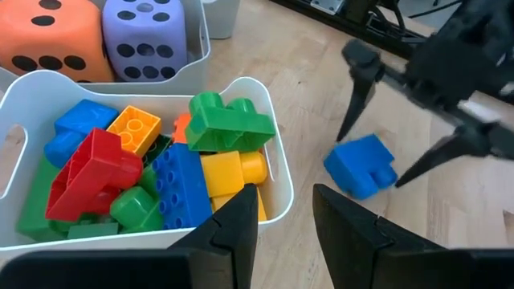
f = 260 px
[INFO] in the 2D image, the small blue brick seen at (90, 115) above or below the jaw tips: above
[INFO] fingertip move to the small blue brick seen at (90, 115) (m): 0.148 to the left, 0.008 up, 0.109 forward
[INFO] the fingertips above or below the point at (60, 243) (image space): above
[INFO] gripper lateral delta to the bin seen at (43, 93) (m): 0.172 to the left
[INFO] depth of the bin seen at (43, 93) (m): 0.193
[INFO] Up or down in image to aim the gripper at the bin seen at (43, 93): up
